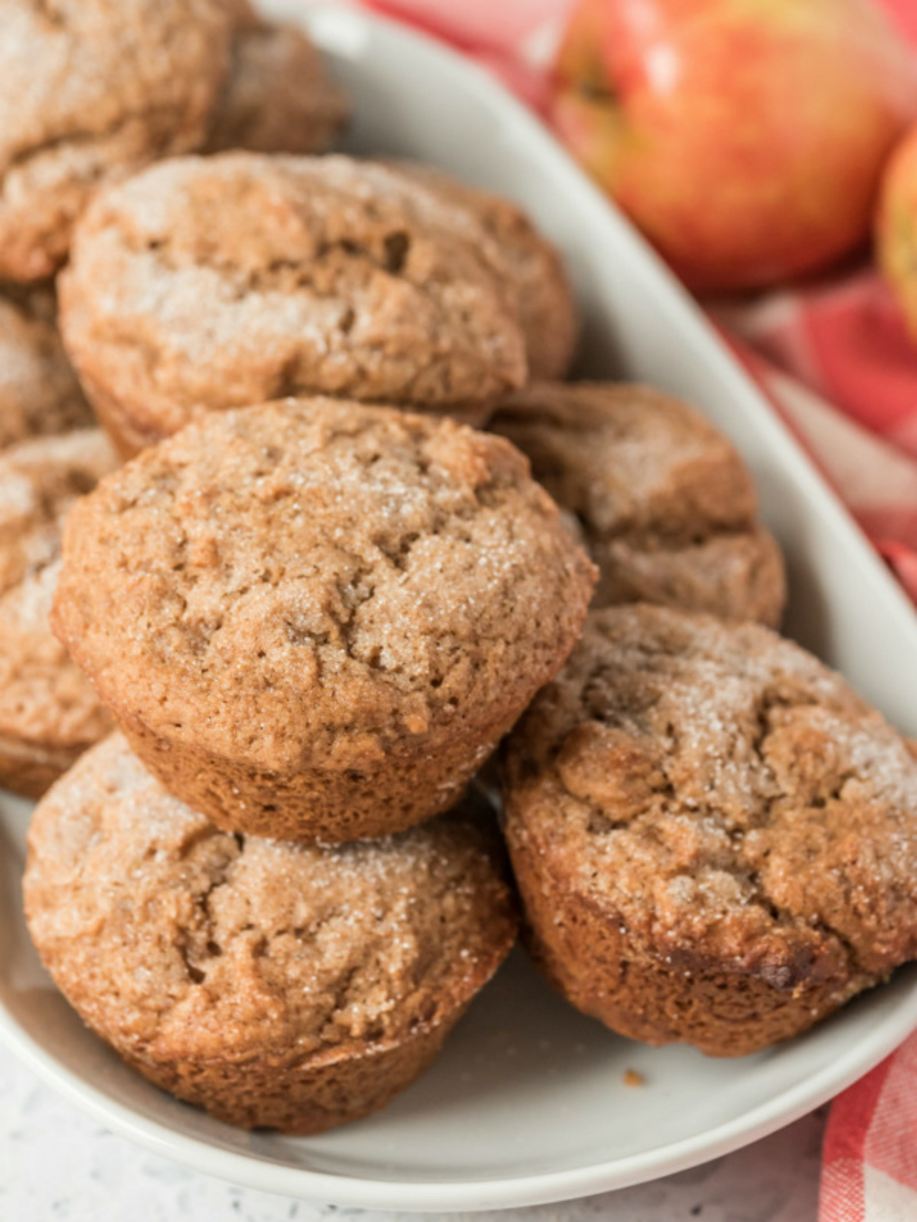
distance from camera to the muffin at (x=320, y=610) in centimeters? Relative to the camera, the muffin at (x=320, y=610) sits at a depth of 25.3 centimetres.
Tell me how far into the scene the spot at (x=329, y=604) sits, measured from the camera. [centimeters] Judging by eye, the spot at (x=329, y=604) is 25.4 centimetres from the camera.
Is the spot at (x=185, y=573) less than 56 centimetres out from the lens? Reply YES or NO. YES.
Depth reading at the spot at (x=132, y=550) in centimeters? The camera sees the spot at (x=132, y=550) at a depth of 26.1 centimetres.
Range to the spot at (x=752, y=958) in centimeters? The camera sees the spot at (x=752, y=958) at a depth of 25.8 centimetres.
